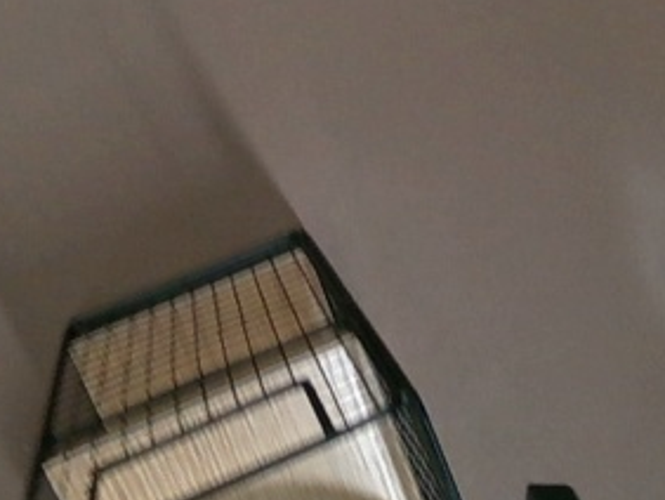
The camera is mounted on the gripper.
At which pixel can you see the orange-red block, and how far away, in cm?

Not in frame

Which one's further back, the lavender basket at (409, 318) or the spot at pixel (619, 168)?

No lavender basket in this image

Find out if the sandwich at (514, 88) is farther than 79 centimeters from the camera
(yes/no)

No sandwich in view

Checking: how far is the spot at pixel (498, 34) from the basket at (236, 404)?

29.2 centimeters

